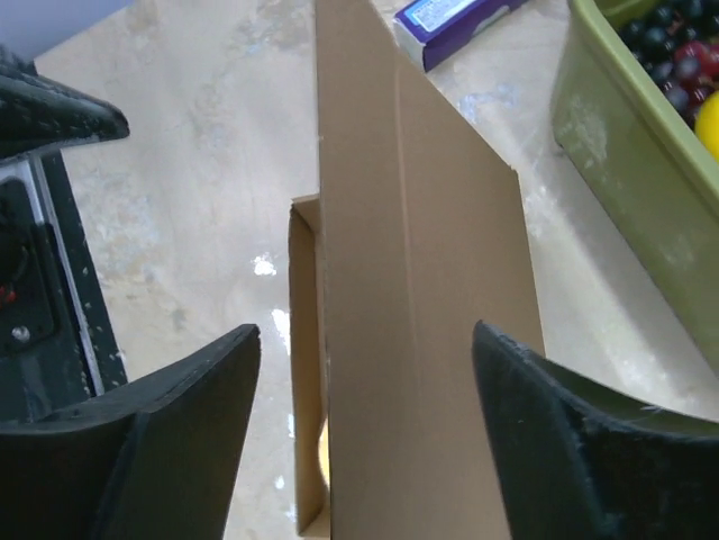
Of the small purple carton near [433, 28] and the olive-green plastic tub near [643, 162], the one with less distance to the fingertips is the olive-green plastic tub.
